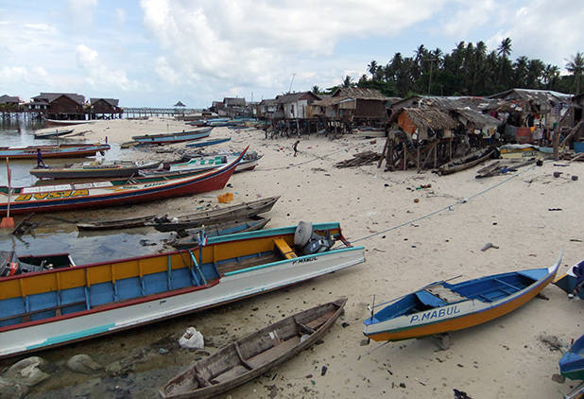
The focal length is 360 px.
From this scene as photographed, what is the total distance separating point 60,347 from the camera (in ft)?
21.9

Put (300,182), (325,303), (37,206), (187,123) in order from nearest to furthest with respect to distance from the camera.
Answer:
(325,303) < (37,206) < (300,182) < (187,123)

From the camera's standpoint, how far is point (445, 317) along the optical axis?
554 centimetres

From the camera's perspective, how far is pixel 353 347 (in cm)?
631

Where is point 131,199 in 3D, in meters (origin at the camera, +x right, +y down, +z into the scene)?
(-7.36, -0.02, 16.66)

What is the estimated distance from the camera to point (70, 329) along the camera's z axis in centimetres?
641

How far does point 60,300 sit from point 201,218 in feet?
18.8

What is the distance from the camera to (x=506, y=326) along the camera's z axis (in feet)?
20.5

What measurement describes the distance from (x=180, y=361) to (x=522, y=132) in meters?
21.3

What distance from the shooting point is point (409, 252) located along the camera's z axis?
9.67 metres

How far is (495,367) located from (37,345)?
294 inches

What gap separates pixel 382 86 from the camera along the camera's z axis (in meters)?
50.4

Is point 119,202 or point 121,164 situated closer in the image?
point 119,202

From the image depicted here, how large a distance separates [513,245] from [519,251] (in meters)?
0.40

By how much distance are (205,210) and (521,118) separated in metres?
18.6

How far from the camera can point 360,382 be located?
5543mm

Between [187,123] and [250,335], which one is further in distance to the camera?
[187,123]

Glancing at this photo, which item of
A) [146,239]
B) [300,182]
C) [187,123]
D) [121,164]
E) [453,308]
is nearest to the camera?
[453,308]

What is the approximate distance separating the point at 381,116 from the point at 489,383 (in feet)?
106

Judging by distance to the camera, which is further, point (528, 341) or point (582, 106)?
point (582, 106)

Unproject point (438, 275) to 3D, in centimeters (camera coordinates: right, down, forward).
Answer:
(335, 175, 833)

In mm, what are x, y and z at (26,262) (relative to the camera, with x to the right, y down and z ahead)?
(-6437, 1526, 8805)

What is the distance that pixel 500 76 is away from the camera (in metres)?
46.8
